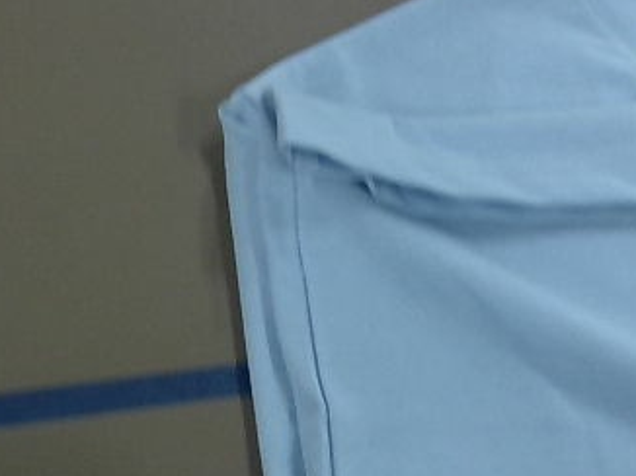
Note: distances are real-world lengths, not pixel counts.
The estimated distance from point (30, 242) to point (106, 32) is 7.8 cm.
Along the camera's viewing axis, point (547, 416) is 27.7 cm out.
Point (106, 32) sits 29.5 cm from the camera.
Point (293, 311) and point (4, 34) sit about 12.9 cm from each other.
The depth at point (4, 34) is 28.6 cm.
